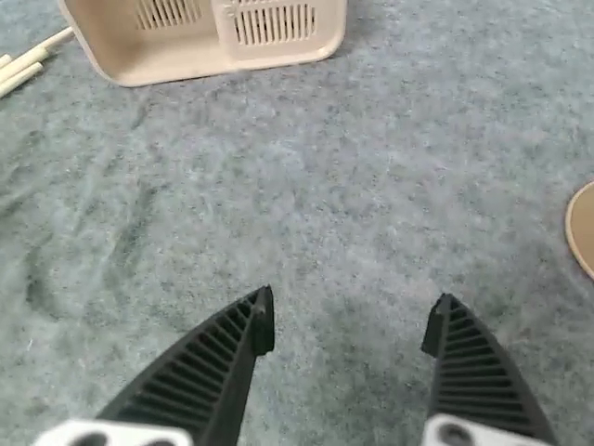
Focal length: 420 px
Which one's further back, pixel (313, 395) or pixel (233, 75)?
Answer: pixel (233, 75)
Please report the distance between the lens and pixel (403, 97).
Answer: 25.5 cm
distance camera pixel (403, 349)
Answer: 18.4 cm
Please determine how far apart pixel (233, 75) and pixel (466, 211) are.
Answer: 17.1 cm
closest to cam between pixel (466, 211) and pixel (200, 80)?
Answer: pixel (466, 211)
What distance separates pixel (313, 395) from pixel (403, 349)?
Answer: 4.4 cm
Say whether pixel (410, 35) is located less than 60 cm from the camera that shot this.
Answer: yes
